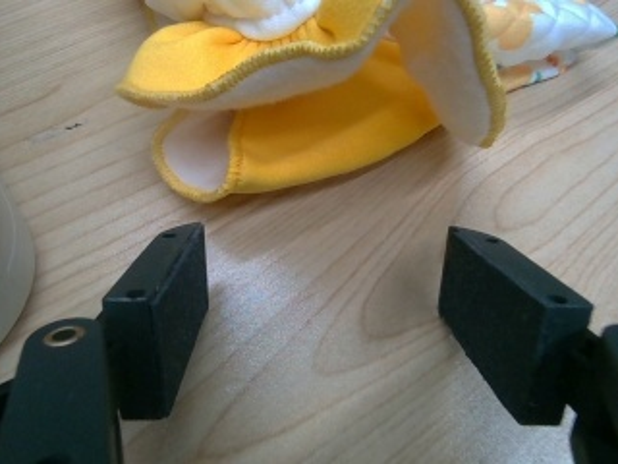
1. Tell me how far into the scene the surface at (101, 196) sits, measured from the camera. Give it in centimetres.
roughly 12.1 centimetres
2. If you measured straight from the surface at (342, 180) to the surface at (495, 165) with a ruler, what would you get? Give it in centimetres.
roughly 4.9 centimetres
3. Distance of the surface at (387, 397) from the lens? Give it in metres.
roughly 0.098 metres
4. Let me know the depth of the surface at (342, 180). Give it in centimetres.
roughly 12.8 centimetres
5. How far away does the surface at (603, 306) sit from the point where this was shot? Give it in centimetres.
roughly 11.4 centimetres
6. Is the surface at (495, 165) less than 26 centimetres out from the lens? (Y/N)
Y
